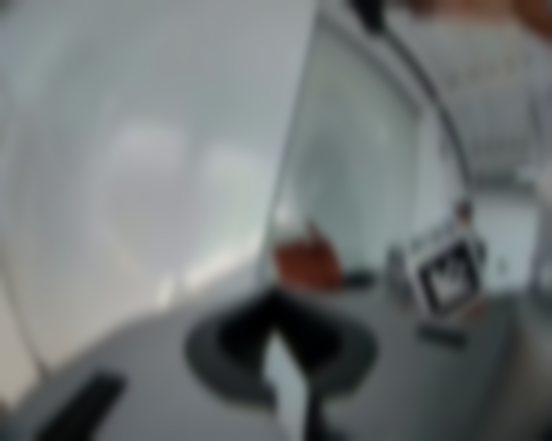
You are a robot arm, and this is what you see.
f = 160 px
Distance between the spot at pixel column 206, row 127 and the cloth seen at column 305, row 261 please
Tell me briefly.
Approximately 0.440 m.
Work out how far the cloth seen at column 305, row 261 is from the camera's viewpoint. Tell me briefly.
0.192 m, roughly.
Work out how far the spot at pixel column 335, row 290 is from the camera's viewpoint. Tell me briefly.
That's 0.182 m.
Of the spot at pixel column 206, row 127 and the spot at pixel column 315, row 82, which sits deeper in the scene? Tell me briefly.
I think the spot at pixel column 315, row 82.
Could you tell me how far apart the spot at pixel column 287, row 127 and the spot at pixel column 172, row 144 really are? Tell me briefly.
Approximately 0.363 m.
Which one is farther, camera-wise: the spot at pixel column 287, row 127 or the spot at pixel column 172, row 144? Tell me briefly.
Farther: the spot at pixel column 287, row 127
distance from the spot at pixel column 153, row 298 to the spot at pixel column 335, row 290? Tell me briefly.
Approximately 0.503 m.
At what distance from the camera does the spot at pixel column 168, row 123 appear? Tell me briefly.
That's 0.344 m.
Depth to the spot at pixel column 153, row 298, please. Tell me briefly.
The depth is 0.383 m.
